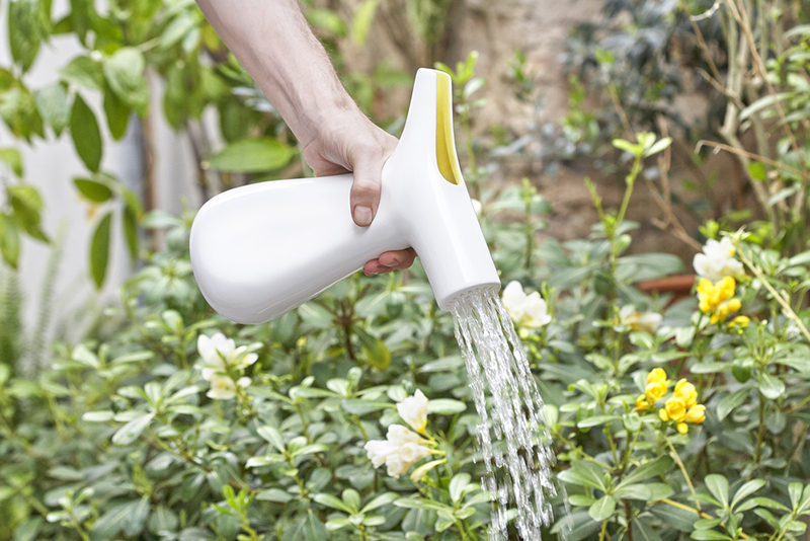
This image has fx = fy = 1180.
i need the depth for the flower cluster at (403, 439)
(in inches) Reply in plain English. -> The z-distance from the camera to the flower cluster at (403, 439) is 48.9 inches.
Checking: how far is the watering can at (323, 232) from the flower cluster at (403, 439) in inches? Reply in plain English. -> The 3D distance between the watering can at (323, 232) and the flower cluster at (403, 439) comes to 10.2 inches.
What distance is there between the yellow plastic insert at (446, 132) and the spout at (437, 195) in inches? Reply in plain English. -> The actual distance between the yellow plastic insert at (446, 132) and the spout at (437, 195) is close to 2.6 inches.
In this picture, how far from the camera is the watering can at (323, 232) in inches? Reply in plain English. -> The camera is separated from the watering can at (323, 232) by 43.9 inches.
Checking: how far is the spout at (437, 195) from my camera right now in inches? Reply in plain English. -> Seen from the camera, the spout at (437, 195) lies at a depth of 42.0 inches.
